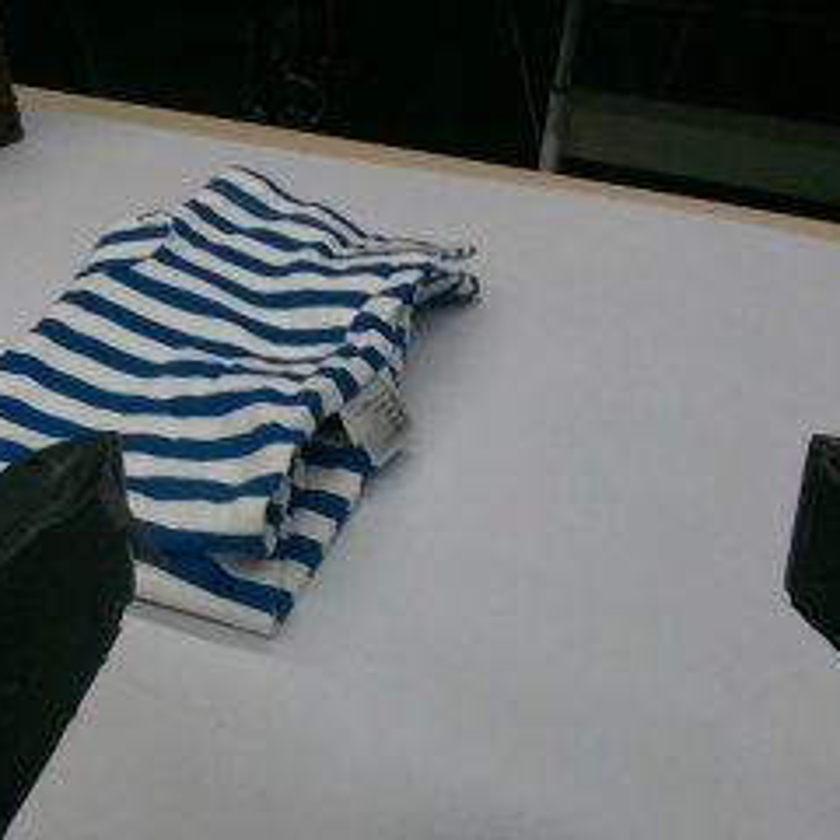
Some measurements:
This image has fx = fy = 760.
width of the small white care label?

2.3 cm.

The small white care label and the striped garment: which is further from the camera?
A. the striped garment
B. the small white care label

A

how far between the striped garment at 229,323 and the small white care label at 372,414
A. 1.8 cm
B. 3.8 cm
C. 7.8 cm

C

